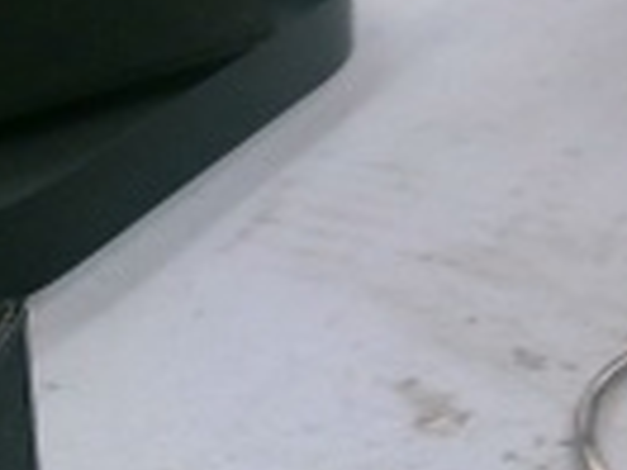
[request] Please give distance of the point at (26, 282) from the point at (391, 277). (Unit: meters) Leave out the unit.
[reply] 0.104
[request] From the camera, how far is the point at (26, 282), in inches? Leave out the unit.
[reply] 11.5
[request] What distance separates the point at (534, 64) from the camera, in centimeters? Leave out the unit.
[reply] 41.3
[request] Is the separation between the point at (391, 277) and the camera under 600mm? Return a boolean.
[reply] True
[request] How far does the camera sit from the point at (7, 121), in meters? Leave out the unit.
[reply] 0.377
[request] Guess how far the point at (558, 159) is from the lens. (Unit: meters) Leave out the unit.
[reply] 0.349
